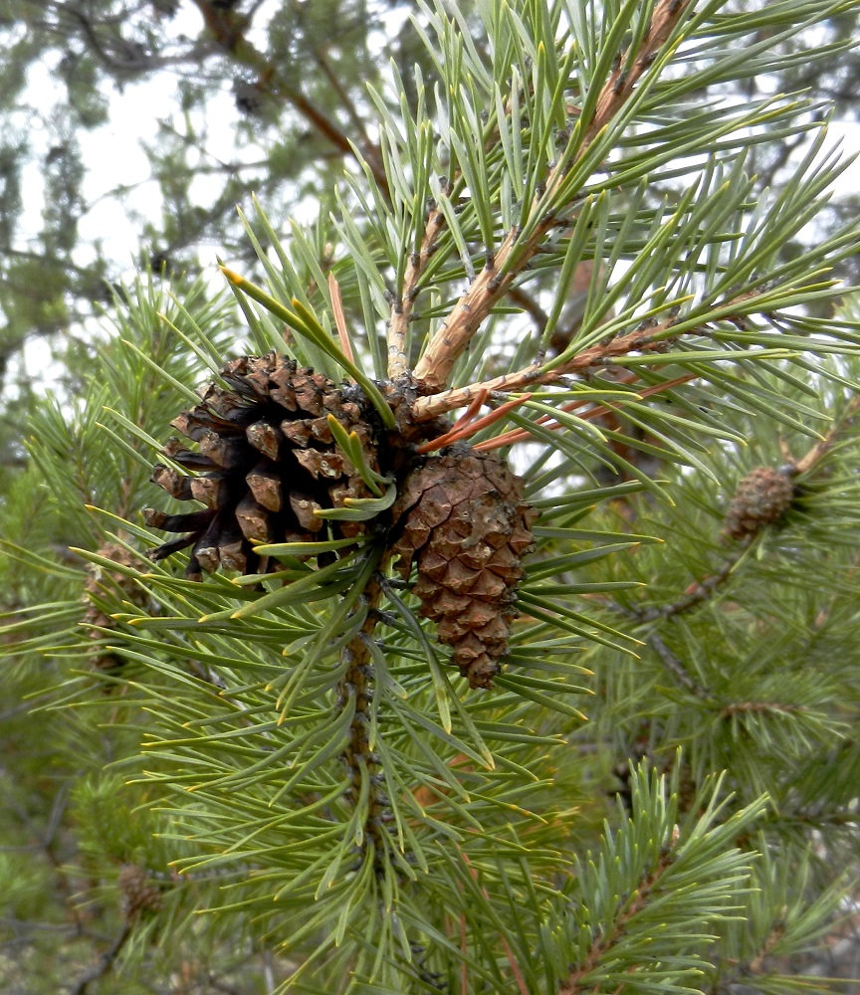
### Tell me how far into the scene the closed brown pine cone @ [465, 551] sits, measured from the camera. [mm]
From where the picture was taken, the closed brown pine cone @ [465, 551] is about 224 mm away.

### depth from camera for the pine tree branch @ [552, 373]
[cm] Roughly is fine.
In this image, the depth of the pine tree branch @ [552, 373] is roughly 23 cm.

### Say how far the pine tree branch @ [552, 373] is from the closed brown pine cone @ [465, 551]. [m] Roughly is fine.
From the pine tree branch @ [552, 373] to the closed brown pine cone @ [465, 551] it is 0.04 m.

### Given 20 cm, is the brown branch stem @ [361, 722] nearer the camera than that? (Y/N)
N

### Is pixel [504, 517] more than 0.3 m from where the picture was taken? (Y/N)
N

